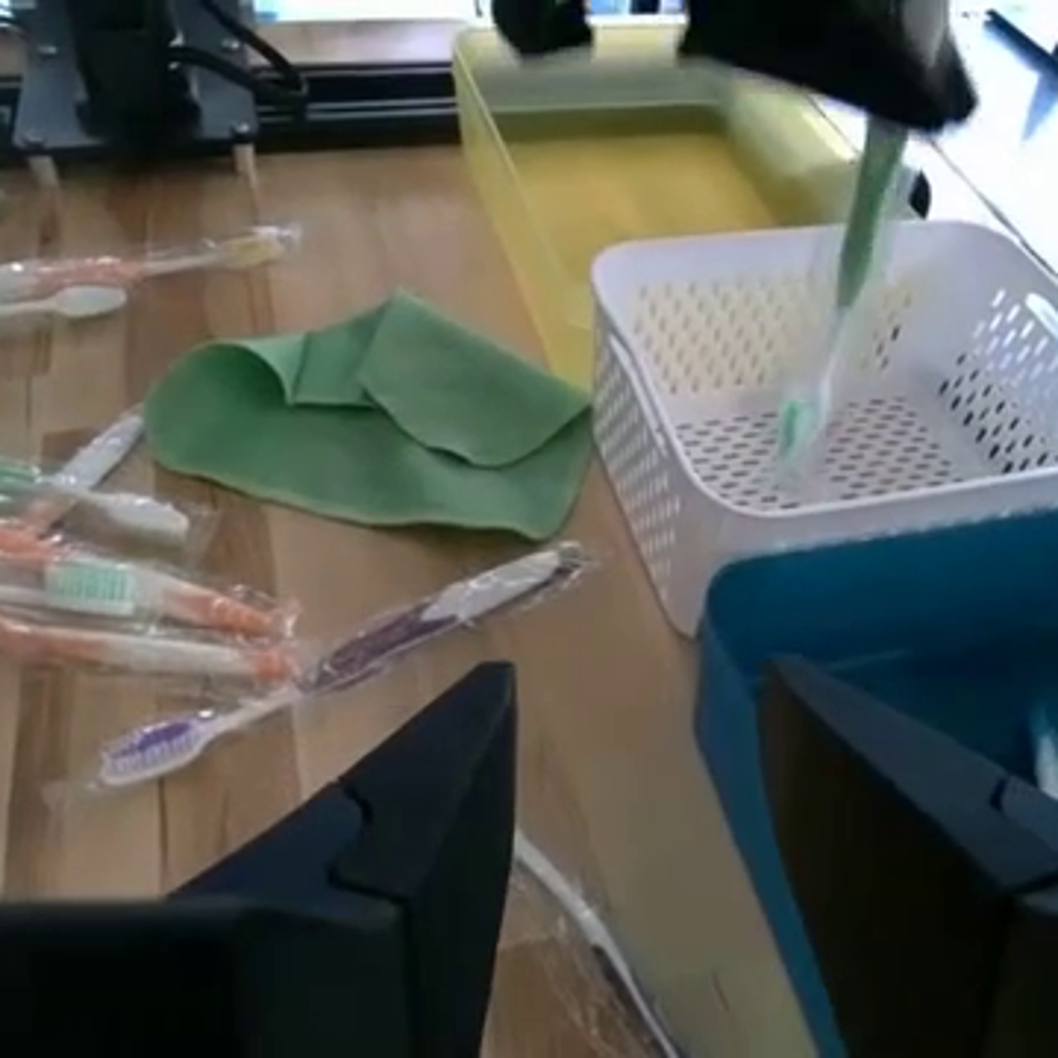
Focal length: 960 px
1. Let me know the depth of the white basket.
I'd estimate 41.8 centimetres.
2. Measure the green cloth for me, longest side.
Best guess, 17.0 centimetres.
